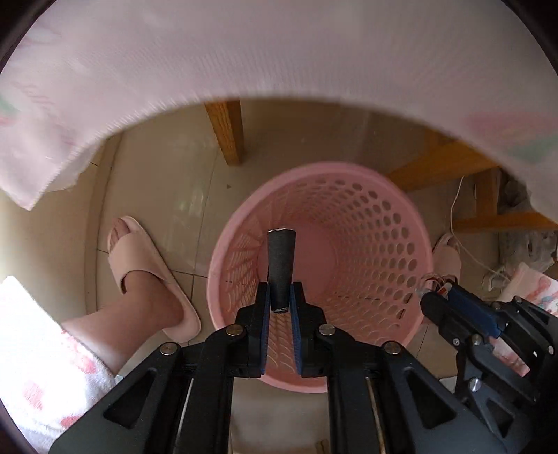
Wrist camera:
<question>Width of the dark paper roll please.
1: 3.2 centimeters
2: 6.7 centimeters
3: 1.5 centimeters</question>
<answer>3</answer>
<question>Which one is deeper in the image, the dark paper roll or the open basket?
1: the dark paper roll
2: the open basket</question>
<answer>2</answer>
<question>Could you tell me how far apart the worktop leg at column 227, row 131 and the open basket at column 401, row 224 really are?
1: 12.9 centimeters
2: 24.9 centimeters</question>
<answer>2</answer>
